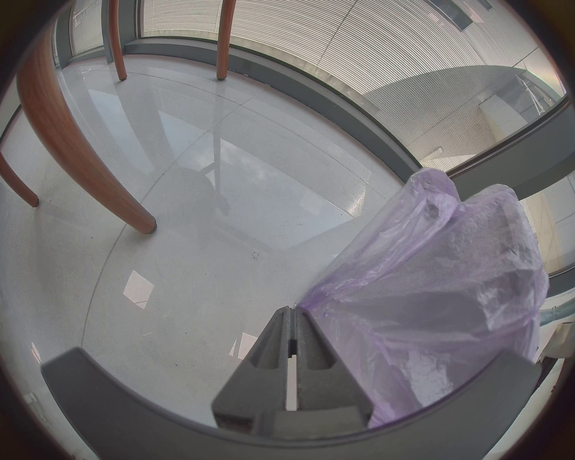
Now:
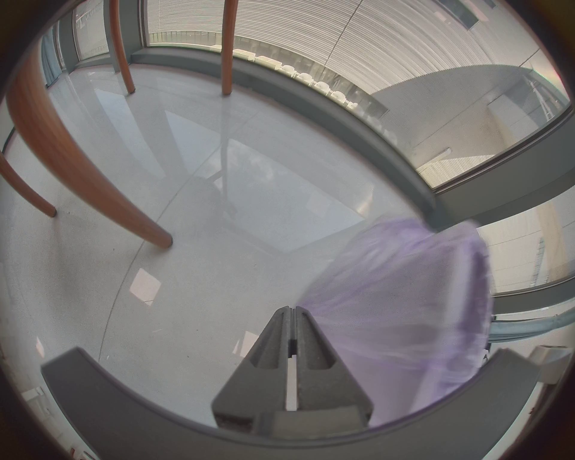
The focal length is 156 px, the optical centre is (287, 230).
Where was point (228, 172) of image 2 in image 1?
[220, 154]
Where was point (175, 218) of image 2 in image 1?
[160, 202]
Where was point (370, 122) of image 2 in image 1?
[368, 112]
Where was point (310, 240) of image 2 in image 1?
[310, 227]
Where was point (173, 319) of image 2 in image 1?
[155, 318]
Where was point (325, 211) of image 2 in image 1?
[326, 197]
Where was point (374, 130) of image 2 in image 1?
[372, 119]
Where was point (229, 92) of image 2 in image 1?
[224, 78]
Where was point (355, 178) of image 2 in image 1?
[355, 165]
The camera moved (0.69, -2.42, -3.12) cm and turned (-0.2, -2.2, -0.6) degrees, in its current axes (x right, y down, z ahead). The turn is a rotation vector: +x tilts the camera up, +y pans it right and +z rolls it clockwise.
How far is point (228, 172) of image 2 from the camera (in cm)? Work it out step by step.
Same point in image 1: (220, 154)
Lens distortion: too large to triangulate
Depth by eye ~ 28.0 cm
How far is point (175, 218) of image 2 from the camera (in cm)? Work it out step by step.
Same point in image 1: (160, 202)
Lens distortion: too large to triangulate
Depth by eye ~ 23.2 cm
